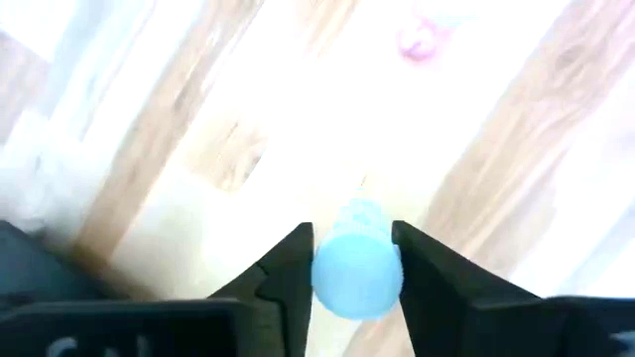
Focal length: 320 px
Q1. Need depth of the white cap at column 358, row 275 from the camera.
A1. 3.5 in or so.

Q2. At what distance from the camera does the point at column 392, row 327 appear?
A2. That's 7.3 in.

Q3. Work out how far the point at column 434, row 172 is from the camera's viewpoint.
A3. Maybe 6.9 in.

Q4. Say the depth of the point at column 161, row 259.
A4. The point at column 161, row 259 sits about 7.4 in away.

